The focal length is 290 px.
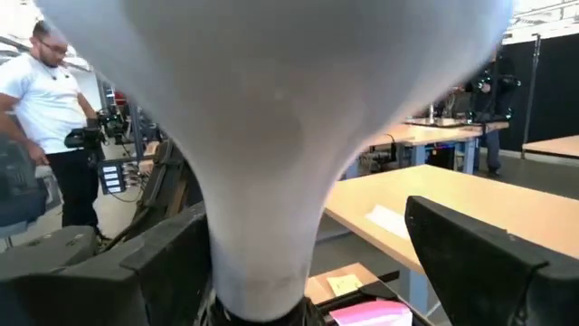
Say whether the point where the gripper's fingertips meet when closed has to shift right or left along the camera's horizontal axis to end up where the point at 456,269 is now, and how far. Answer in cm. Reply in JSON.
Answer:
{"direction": "right", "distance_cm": 3.7}

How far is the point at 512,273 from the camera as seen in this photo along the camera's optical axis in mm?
64

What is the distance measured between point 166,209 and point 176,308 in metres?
0.244

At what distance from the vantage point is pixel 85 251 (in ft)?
0.570

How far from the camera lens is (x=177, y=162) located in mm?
326

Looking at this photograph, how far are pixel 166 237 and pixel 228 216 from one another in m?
0.016

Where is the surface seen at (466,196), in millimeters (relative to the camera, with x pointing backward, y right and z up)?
(-987, 608, -110)

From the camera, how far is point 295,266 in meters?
0.085

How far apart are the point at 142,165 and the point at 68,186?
0.486 meters

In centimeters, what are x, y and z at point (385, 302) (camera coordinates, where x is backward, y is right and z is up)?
(-56.2, 19.0, -26.8)

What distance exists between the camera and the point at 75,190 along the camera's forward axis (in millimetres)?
1735

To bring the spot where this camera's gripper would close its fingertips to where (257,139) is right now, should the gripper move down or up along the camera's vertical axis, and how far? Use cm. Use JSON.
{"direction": "up", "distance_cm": 2.3}

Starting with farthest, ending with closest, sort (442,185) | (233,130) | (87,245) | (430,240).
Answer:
1. (442,185)
2. (87,245)
3. (430,240)
4. (233,130)

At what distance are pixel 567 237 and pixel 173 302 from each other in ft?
3.145

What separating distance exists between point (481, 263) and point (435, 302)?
2.153 ft

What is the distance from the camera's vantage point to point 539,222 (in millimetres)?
773

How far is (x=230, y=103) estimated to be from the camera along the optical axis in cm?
5.7

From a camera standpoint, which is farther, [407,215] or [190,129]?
[407,215]

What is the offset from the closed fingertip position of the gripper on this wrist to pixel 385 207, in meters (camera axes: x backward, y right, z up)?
(-0.824, 0.304, -0.123)

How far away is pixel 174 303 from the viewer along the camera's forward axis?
0.070 meters

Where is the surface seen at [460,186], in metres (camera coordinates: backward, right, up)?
(-1.084, 0.644, -0.084)

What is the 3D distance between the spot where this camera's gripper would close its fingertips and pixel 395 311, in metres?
0.548

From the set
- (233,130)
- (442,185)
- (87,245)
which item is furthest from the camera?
(442,185)

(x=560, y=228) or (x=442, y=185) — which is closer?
(x=560, y=228)

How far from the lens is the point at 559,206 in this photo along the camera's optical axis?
84.3 cm

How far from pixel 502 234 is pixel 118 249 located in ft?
0.306

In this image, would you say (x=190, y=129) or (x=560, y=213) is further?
(x=560, y=213)
